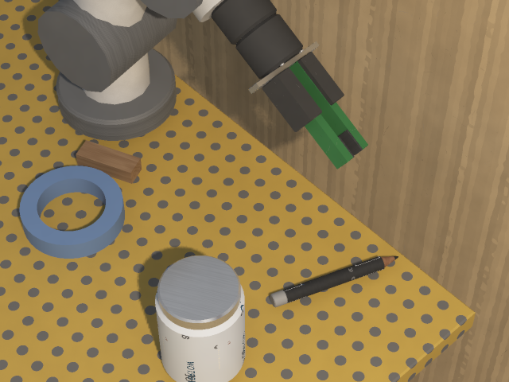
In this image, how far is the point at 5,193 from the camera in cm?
135.7

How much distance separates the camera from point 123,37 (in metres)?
1.307

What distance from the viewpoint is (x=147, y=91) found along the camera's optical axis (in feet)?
4.635

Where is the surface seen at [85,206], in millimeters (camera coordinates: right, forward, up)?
(-191, 1344, -18)

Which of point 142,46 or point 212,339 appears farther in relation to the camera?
point 142,46

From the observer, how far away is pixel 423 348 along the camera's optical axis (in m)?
1.221

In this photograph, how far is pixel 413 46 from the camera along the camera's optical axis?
56.88 inches

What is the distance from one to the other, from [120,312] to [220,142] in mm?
262

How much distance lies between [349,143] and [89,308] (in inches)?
12.74

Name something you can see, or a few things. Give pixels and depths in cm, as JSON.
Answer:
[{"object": "jar", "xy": [201, 320], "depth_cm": 110.1}, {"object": "block", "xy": [109, 161], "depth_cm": 136.3}]

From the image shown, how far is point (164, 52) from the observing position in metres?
1.956

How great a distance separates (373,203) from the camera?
1712mm

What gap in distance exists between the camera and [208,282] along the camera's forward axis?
1.128 meters

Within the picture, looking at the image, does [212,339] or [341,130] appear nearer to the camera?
[212,339]

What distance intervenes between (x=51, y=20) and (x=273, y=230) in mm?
338

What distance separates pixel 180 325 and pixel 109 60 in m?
0.340

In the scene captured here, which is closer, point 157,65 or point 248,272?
point 248,272

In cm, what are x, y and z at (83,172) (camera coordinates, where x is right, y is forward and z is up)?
(-19.4, 134.6, 2.1)
